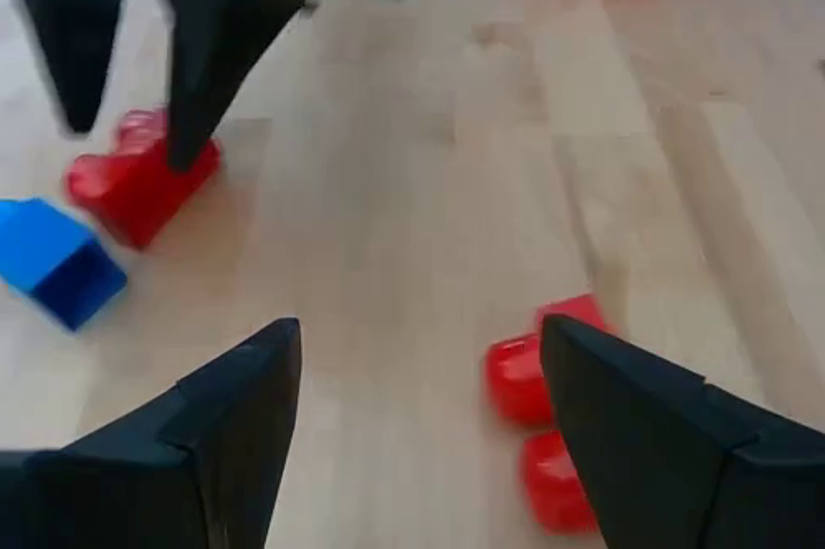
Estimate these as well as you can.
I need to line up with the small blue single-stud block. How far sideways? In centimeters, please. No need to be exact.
Left: 13 centimetres
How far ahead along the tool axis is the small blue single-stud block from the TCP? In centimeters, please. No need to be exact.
9 centimetres
